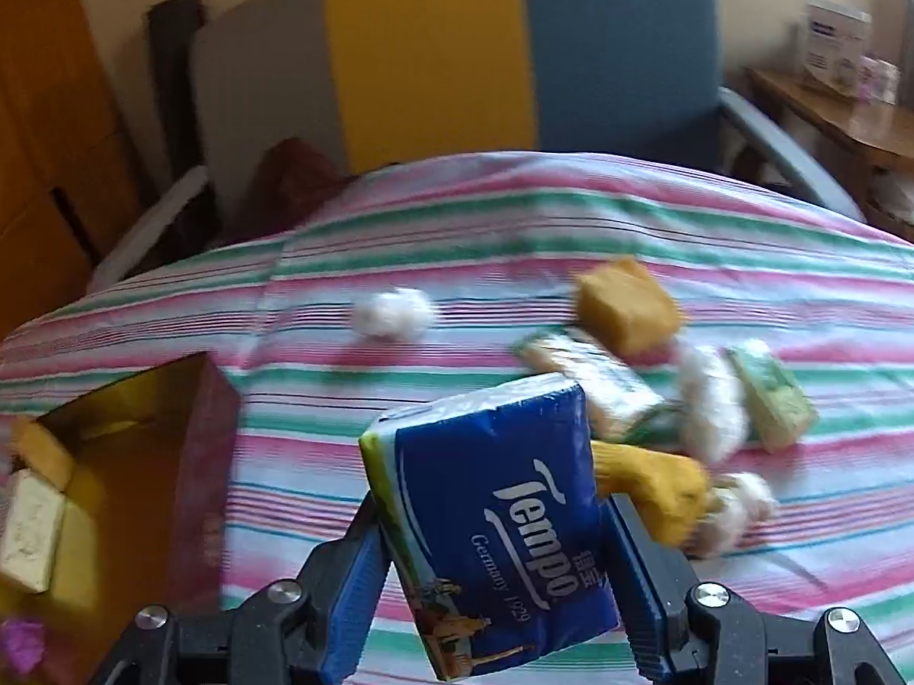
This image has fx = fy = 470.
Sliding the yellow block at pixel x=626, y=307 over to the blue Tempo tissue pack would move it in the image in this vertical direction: down.
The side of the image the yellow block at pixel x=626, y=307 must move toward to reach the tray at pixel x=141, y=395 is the left.
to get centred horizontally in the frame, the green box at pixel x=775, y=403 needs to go left.
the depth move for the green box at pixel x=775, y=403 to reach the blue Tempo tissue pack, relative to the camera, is closer
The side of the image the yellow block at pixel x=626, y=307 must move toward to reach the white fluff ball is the left.
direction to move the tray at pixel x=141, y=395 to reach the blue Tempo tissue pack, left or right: right
